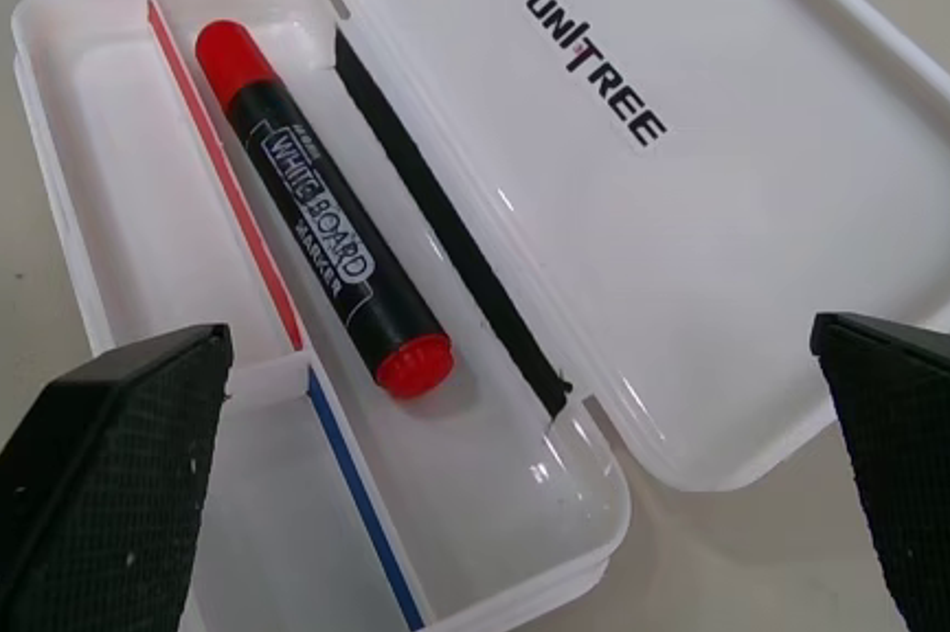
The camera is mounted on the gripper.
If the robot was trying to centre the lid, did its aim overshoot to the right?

No

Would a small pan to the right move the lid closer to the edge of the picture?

No

